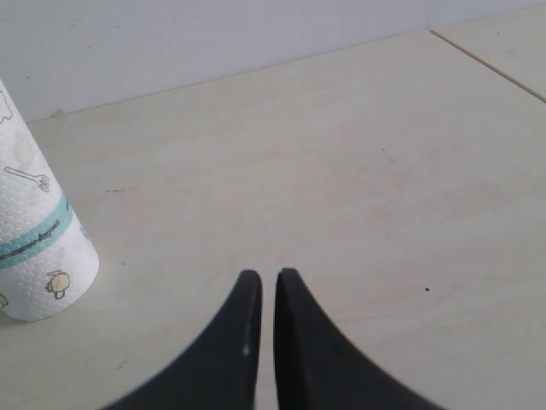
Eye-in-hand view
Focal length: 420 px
Input: left shift needed to align gripper with the paper towel roll at <38, 248>? Return a boolean.
Output: true
Input: How much more forward travel do the fingers need to be level with the paper towel roll at <38, 248>? Use cm.
Output: The remaining forward travel before the fingers are even with the paper towel roll at <38, 248> is 17.9 cm.
